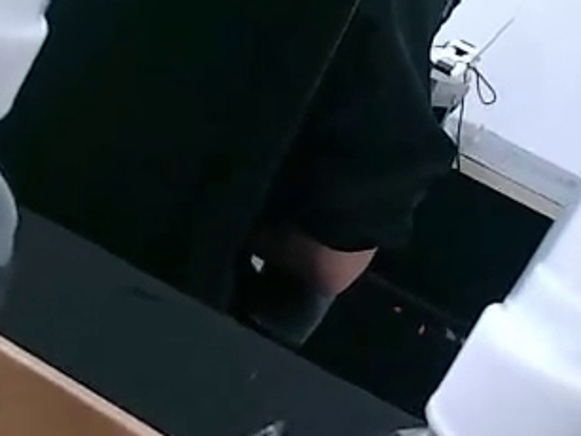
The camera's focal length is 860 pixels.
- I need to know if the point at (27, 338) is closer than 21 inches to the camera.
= yes
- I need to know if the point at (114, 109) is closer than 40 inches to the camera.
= yes
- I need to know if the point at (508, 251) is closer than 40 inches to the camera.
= no
